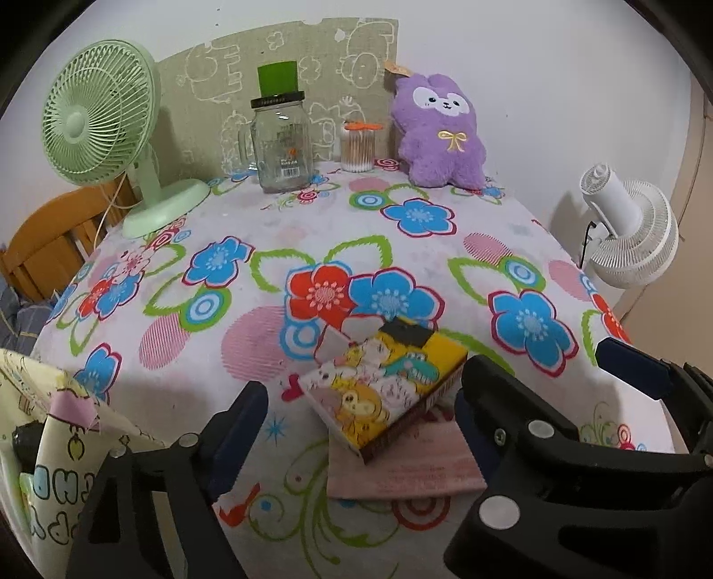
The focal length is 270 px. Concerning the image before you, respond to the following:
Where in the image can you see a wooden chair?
(49,245)

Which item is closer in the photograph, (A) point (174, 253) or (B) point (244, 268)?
(B) point (244, 268)

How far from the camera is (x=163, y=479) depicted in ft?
0.170

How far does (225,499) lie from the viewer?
0.348 feet

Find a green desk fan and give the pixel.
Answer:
(107, 129)

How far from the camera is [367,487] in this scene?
0.357ft

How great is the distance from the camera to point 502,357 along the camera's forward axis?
163 millimetres

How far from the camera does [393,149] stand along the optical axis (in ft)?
1.434

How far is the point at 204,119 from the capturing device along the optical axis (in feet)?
1.120

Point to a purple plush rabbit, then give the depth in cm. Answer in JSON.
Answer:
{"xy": [439, 134], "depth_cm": 30.7}

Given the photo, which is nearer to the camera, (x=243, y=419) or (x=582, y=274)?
(x=243, y=419)

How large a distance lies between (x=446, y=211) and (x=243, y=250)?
23.0cm

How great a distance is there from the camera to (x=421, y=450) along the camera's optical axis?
0.389 ft

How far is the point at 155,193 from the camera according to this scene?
0.320m

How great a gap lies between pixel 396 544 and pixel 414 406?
71mm

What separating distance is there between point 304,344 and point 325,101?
422mm

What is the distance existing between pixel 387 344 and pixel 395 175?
32.4 centimetres

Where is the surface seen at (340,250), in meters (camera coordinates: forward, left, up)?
(0.243, 0.017, 0.055)

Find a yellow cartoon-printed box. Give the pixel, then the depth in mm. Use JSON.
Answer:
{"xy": [383, 383], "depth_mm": 123}

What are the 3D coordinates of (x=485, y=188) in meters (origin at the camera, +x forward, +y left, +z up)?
(0.362, -0.195, 0.191)

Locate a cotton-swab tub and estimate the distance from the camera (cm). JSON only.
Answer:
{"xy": [359, 147], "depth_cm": 36.3}

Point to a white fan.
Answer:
(633,236)

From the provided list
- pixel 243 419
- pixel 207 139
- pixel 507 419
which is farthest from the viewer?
pixel 207 139
